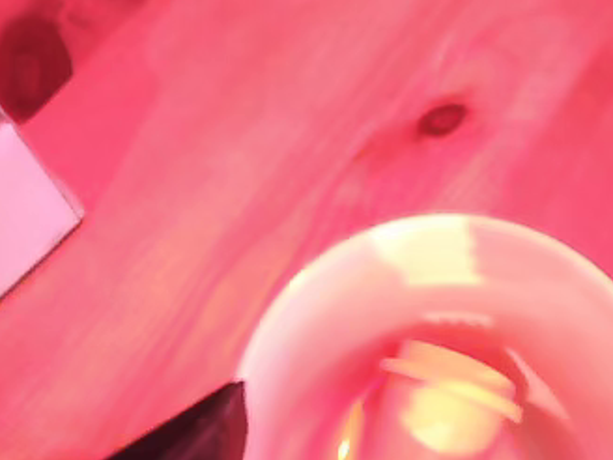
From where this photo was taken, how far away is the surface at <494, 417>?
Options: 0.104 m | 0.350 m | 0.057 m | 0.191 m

0.191 m

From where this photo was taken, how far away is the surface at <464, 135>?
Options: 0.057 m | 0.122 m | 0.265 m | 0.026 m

0.265 m

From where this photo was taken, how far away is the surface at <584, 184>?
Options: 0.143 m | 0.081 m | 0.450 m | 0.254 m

0.254 m

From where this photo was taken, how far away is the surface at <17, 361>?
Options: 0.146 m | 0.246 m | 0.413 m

0.246 m

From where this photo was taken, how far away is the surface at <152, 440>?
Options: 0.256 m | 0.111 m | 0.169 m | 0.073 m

0.111 m

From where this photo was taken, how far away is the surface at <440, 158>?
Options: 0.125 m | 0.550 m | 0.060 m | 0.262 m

0.262 m

